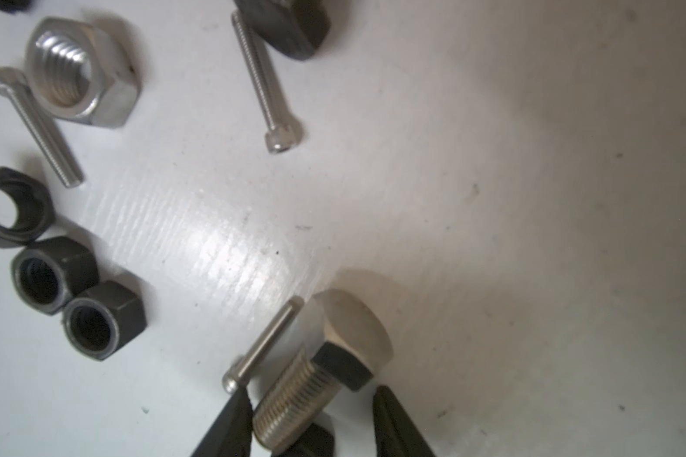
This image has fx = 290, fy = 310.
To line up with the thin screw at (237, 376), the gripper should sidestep left.
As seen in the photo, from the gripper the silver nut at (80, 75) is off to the left.
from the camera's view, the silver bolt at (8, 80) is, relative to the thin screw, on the left.
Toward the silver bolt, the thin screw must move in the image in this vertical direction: up.
